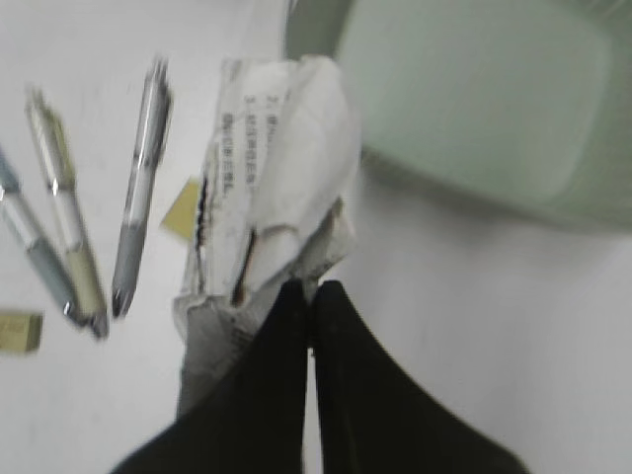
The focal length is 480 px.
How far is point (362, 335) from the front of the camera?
92mm

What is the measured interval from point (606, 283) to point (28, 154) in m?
0.369

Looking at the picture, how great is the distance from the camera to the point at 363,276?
1.001 feet

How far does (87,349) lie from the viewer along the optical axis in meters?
0.292

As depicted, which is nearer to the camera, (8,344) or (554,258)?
(8,344)

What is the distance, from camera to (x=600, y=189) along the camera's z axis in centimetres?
28.8

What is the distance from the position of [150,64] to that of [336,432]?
27.4cm

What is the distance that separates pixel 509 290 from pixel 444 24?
0.173 meters

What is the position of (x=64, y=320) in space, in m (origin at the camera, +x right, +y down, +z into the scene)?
(-0.151, 0.061, 0.292)

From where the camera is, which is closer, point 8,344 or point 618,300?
point 8,344

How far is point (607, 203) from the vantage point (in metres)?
0.273

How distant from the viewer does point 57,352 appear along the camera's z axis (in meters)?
0.291

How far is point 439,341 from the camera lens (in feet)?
1.010

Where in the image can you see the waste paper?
[277,189]

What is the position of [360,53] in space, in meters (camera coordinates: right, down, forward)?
(0.026, -0.101, 0.299)

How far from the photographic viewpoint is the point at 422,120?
0.999ft

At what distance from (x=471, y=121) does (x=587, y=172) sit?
0.079m
